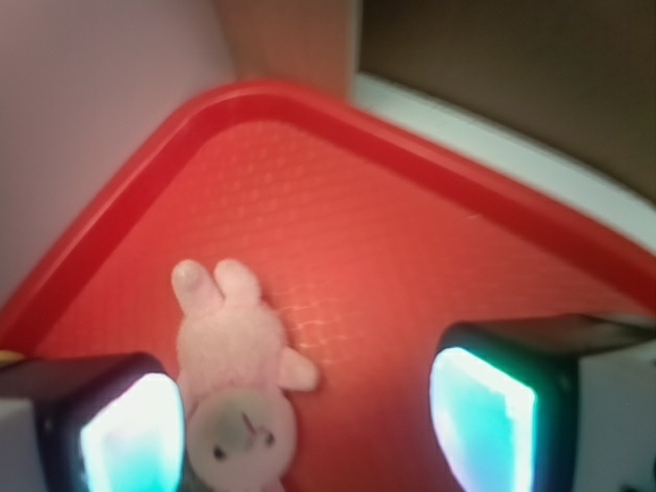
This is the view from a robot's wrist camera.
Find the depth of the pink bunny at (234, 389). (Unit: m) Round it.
0.11m from the camera.

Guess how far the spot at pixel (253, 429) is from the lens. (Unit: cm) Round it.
The camera is 11cm from the spot at pixel (253, 429).

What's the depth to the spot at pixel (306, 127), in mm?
That's 182mm.

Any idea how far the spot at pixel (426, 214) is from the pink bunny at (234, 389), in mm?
Around 114mm.

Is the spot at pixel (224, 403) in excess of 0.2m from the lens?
No.

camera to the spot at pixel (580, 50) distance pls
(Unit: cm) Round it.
Around 14cm.

